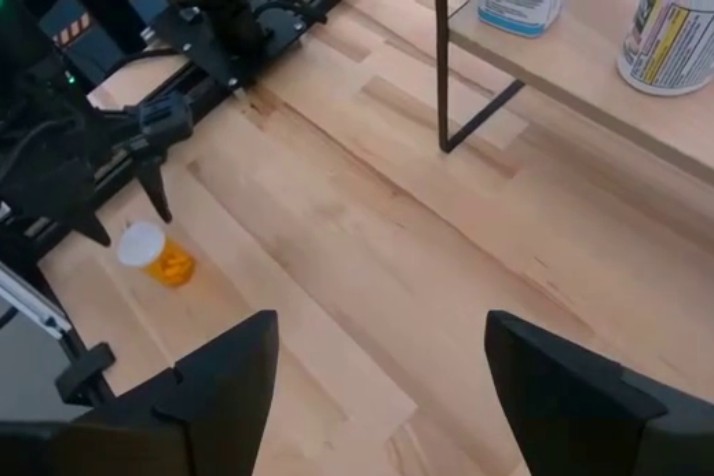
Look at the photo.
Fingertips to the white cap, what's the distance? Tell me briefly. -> Measured from the fingertips, the white cap is 13.9 inches away.
